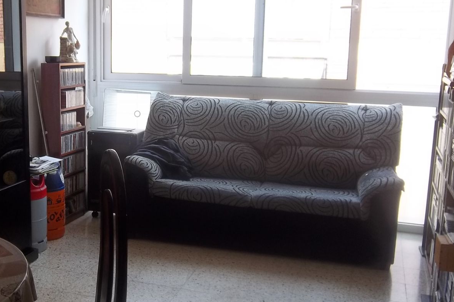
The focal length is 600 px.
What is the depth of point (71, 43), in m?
4.556
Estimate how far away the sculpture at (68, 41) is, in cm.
462.0
